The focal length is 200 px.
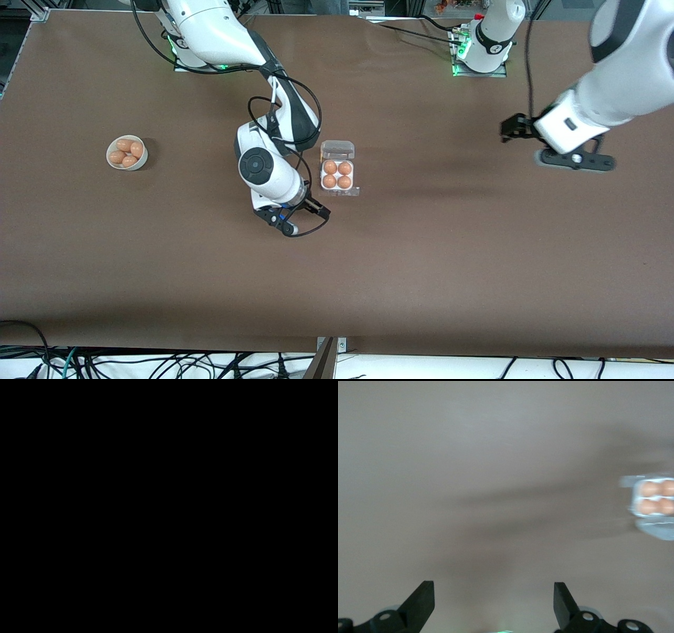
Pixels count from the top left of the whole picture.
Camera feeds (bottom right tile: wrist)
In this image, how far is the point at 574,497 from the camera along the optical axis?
1.770ft

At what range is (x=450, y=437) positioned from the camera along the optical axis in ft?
1.60

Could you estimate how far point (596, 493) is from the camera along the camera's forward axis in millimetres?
540

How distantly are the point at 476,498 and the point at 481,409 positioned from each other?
0.704 ft

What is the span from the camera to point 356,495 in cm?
51.6

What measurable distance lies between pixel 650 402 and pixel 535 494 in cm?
34.9

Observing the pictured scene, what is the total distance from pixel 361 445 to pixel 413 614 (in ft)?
1.70

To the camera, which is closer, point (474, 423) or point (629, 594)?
point (474, 423)

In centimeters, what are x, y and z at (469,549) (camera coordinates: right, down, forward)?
(-10.8, 11.3, 56.9)

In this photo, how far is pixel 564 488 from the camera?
1.745 ft

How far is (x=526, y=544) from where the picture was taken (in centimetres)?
57.1

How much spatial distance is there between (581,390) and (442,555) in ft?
1.80

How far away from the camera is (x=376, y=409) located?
0.47 meters

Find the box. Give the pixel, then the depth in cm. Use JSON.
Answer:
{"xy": [653, 498], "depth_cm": 51.0}

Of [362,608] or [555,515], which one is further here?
[362,608]

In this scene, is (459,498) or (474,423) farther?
(459,498)

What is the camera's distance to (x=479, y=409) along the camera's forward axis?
1.553ft

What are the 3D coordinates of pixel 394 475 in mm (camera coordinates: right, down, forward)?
(-284, -84, 507)
